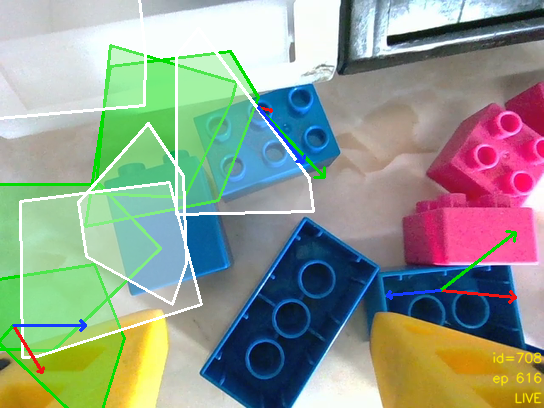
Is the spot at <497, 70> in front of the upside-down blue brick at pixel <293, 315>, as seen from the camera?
nope
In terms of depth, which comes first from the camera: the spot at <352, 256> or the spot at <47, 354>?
the spot at <47, 354>
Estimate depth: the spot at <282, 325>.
about 0.114 metres
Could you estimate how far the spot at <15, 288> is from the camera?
about 0.133 metres
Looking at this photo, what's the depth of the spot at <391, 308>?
about 0.120 metres
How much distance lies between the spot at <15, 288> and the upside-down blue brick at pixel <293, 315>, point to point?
about 0.112 metres
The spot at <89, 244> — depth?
about 0.136 metres
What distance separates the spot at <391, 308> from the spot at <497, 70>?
about 0.121 metres
